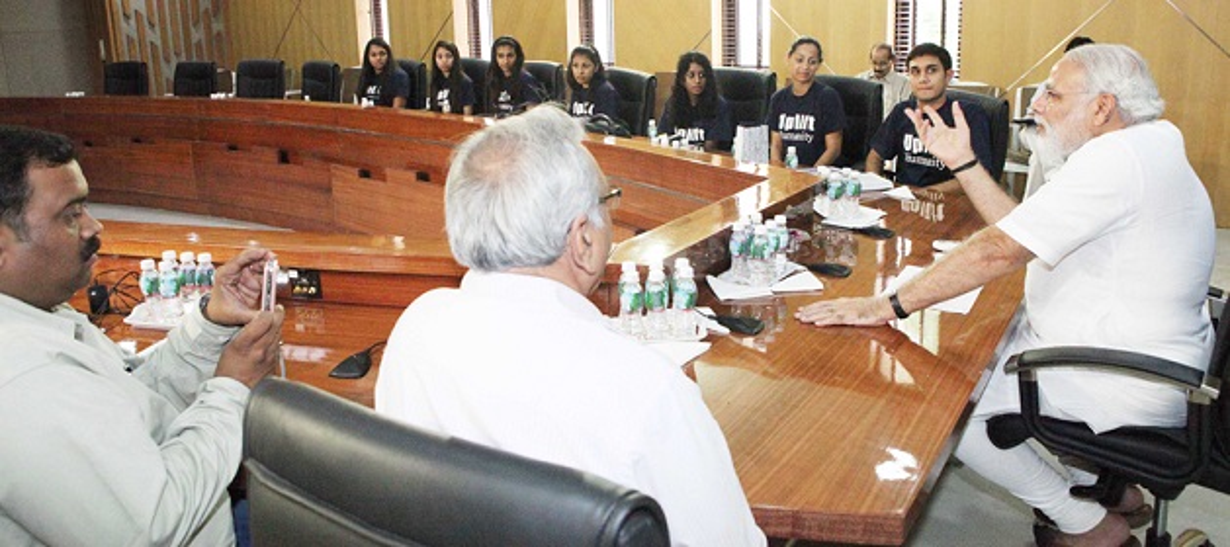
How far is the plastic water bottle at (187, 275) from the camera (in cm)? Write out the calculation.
Edges: (187, 251), (187, 299)
Real size: about 11.3 cm
Size in the image = 299 - 251 = 48 px
Focal length: about 1050 px
Distance = focal length * real size / size in the image = 1050 * 11.3 / 48 = 247.2 cm
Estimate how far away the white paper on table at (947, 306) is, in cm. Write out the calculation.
Edges: (891, 278), (973, 306)
Real size: about 19.6 cm
Size in the image = sqrt((973 - 891)^2 + (306 - 278)^2) = 87 px
Distance = focal length * real size / size in the image = 1050 * 19.6 / 87 = 236.6 cm
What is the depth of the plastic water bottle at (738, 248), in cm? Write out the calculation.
Edges: (741, 221), (736, 281)
Real size: about 14.4 cm
Size in the image = sqrt((741 - 736)^2 + (281 - 221)^2) = 60 px
Distance = focal length * real size / size in the image = 1050 * 14.4 / 60 = 252.0 cm
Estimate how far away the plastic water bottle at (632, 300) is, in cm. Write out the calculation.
Edges: (631, 262), (631, 335)
Real size: about 14.4 cm
Size in the image = 335 - 262 = 73 px
Distance = focal length * real size / size in the image = 1050 * 14.4 / 73 = 207.1 cm
